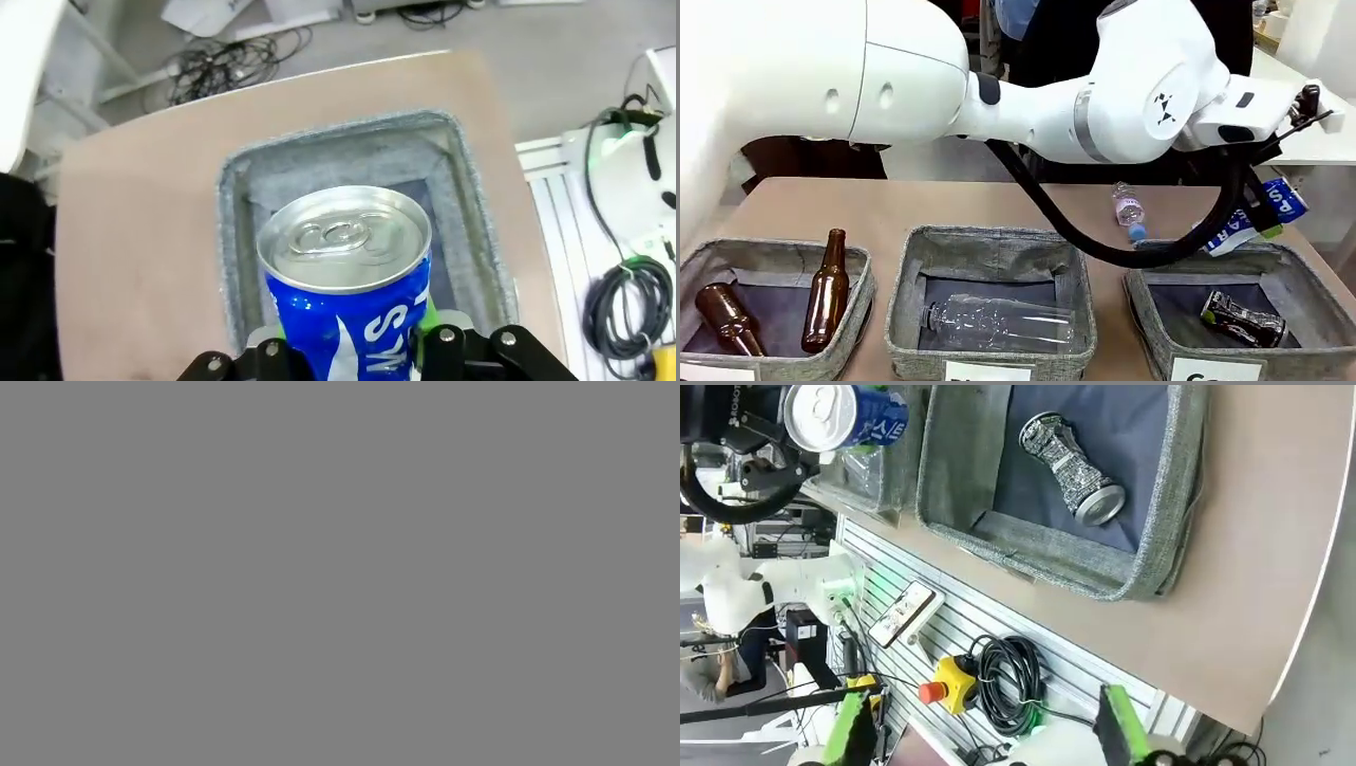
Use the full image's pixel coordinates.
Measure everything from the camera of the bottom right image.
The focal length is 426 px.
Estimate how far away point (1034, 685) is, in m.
0.626
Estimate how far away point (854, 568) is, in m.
1.100
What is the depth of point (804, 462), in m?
0.281
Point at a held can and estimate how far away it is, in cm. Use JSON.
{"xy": [836, 409], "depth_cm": 24.3}
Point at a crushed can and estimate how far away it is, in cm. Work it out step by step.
Pixel: (1072, 468)
Endpoints: (1029, 421), (1112, 518)
Size in the image = √((1112 − 1029)² + (518 − 421)²) = 128 px
Real size ≈ 12.0 cm
Depth = focal length × real size / size in the image = 426 × 12.0 / 128 = 39.9 cm
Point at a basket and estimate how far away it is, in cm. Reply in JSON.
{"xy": [1187, 427], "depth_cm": 26.6}
